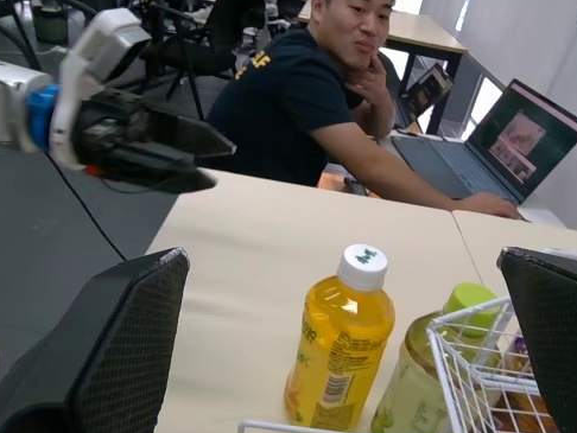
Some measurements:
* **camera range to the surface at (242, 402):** 36.9 cm
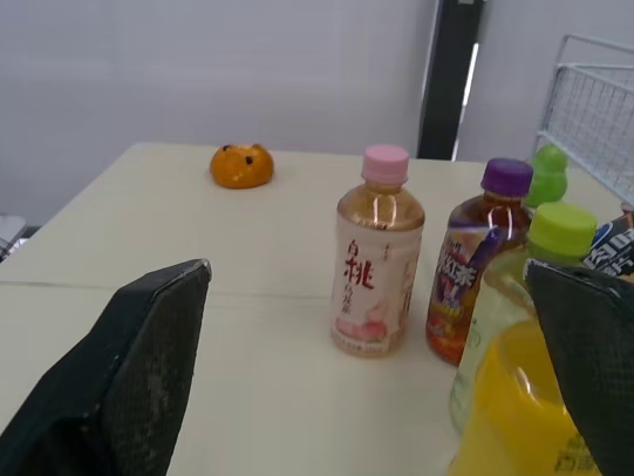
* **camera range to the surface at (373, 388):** 32.3 cm
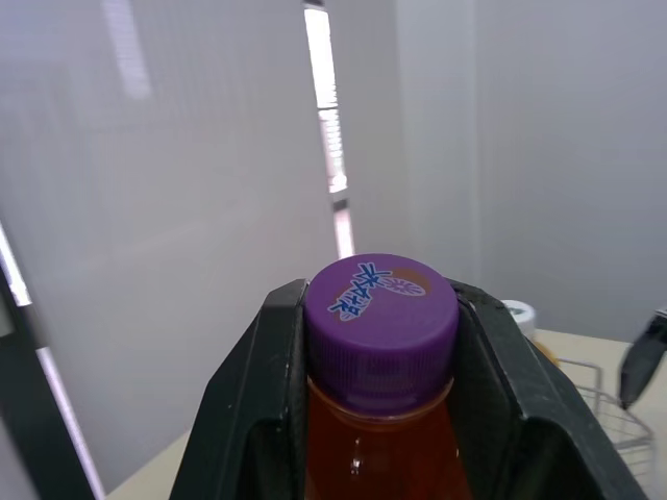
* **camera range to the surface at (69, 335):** 62.7 cm
